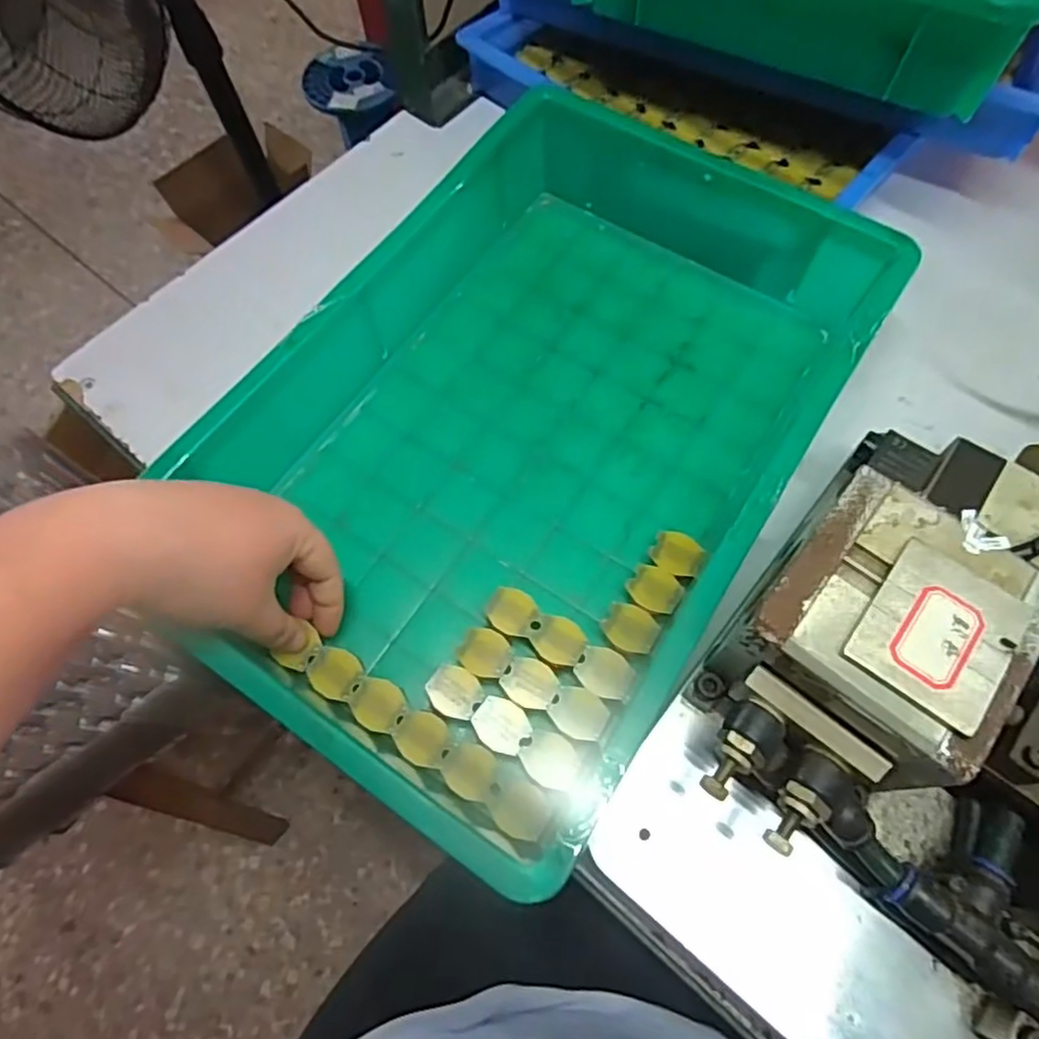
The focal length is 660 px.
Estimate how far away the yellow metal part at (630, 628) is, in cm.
37.4
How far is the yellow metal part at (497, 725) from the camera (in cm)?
35.3
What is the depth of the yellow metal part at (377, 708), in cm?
35.9
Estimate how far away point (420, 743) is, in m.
0.349
